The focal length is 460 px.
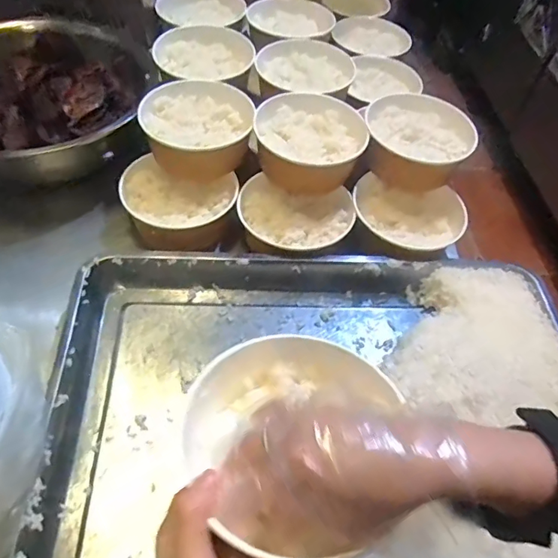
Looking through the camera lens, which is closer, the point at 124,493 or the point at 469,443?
the point at 469,443

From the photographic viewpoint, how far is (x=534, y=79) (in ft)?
5.52

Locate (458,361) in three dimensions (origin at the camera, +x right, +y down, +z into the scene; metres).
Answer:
(0.203, 0.093, 0.522)

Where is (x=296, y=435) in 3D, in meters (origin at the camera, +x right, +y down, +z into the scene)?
(0.010, 0.088, 0.259)

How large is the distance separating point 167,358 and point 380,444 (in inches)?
14.23

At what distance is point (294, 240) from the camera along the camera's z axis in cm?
62.3

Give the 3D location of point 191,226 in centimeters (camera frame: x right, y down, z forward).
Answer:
(-11.8, -7.1, 62.8)

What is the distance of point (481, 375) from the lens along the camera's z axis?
0.51 meters

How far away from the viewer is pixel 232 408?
37.0 centimetres

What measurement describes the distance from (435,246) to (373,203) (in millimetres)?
105

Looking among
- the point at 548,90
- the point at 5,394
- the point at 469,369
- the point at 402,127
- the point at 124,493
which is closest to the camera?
the point at 5,394

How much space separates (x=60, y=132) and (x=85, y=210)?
0.12 metres

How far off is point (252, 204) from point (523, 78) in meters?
1.58

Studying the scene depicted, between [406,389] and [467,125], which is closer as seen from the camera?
[406,389]

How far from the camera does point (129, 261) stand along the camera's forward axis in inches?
22.66

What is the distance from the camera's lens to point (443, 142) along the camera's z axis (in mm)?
682

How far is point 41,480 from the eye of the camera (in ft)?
1.37

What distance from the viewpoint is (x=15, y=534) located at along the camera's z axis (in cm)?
39.0

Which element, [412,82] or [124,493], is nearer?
[124,493]

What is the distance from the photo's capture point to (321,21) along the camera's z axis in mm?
882

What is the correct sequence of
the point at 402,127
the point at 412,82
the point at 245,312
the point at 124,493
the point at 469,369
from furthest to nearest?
1. the point at 412,82
2. the point at 402,127
3. the point at 245,312
4. the point at 469,369
5. the point at 124,493

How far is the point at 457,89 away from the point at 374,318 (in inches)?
74.50
